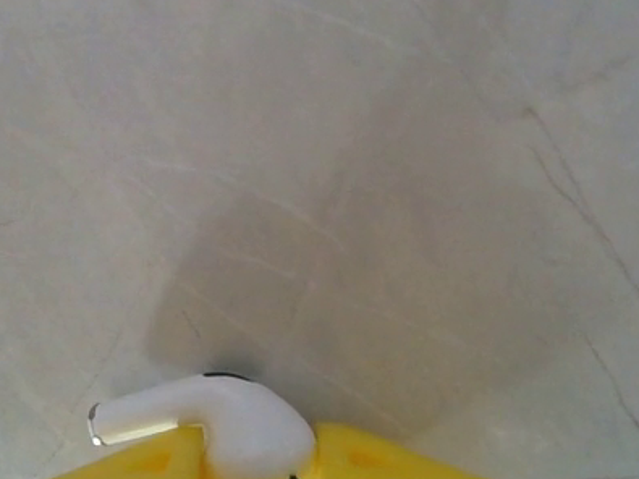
1. What's the camera's distance to the spot at (272, 107)? Round it.
8 cm
2. How much distance separates the camera from the spot at (435, 377)? Round it.
9 cm
3. From the camera, how far is the spot at (4, 428)? Round it.
10 cm
4. How far off is the spot at (617, 99) from whoever took this picture? Round it.
8 cm
5. Give me the range from the camera to the spot at (99, 345). Round it.
9 cm
6. distance camera the spot at (423, 424)
Round it.
9 cm
